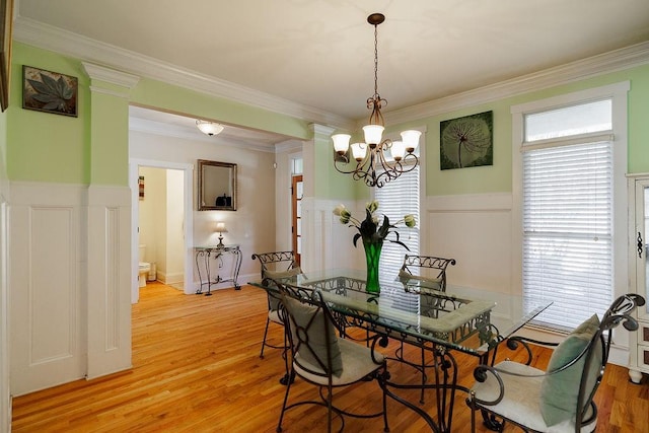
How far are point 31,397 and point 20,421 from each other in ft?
1.08

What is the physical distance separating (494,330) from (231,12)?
103 inches

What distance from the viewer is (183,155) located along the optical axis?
5.33 metres

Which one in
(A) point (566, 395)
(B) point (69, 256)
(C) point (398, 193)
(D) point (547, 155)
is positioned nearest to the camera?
(A) point (566, 395)

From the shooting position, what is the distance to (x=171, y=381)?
2.56 meters

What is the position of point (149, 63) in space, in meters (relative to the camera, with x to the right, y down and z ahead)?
(-1.56, -1.37, 2.87)

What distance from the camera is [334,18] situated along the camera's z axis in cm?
230

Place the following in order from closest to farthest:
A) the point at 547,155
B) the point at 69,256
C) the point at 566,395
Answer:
the point at 566,395
the point at 69,256
the point at 547,155

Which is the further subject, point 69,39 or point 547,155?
point 547,155

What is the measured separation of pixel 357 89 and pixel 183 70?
1791 millimetres

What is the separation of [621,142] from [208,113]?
151 inches

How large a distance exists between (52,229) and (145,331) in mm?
1682

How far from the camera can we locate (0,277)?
121 cm

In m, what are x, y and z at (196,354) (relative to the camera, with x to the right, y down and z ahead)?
(-1.22, 1.32, 3.06)

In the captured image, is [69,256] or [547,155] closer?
[69,256]

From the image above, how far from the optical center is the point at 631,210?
2543 millimetres

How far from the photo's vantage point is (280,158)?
645 cm

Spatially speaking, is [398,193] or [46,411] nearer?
[46,411]

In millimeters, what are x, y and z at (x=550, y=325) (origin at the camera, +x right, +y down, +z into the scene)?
(2229, 1072, 3166)

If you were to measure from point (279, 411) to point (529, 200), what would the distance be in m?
3.06

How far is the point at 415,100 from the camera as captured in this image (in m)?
3.93

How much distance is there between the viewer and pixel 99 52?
2.63 m

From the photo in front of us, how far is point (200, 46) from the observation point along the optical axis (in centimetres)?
265
